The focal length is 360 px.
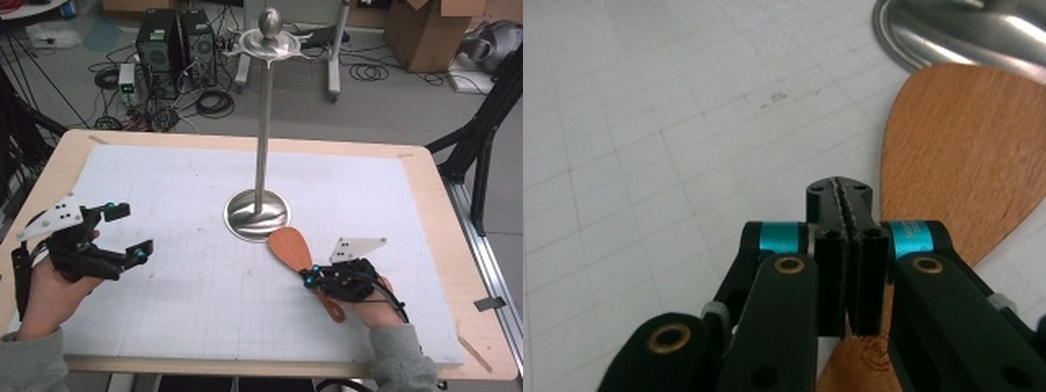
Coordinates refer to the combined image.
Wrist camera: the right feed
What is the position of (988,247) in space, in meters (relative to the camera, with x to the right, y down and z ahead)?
(0.071, 0.018, 0.120)

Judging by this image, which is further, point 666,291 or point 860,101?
point 860,101

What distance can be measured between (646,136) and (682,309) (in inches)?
3.87

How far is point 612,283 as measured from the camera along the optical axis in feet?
0.470

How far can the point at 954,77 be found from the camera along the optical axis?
16.8cm

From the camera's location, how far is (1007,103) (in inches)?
6.11

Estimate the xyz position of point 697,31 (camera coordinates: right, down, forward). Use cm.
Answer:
(-5.9, -11.1, 24.2)

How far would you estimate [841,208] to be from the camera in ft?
0.285

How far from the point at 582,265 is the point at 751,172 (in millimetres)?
80

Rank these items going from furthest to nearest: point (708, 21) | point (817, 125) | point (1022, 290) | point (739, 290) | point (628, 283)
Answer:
point (708, 21) → point (817, 125) → point (628, 283) → point (1022, 290) → point (739, 290)

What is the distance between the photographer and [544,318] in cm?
13.9

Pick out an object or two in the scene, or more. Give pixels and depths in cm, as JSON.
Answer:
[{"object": "wooden spatula", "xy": [976, 154], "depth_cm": 14.2}]

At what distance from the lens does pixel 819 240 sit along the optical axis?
0.073 metres

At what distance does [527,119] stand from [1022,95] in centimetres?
26.3

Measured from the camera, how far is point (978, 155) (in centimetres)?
14.2

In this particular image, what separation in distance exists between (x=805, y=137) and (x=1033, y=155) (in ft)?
0.320

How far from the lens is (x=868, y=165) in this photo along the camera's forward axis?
0.158 metres

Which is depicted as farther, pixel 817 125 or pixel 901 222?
pixel 817 125
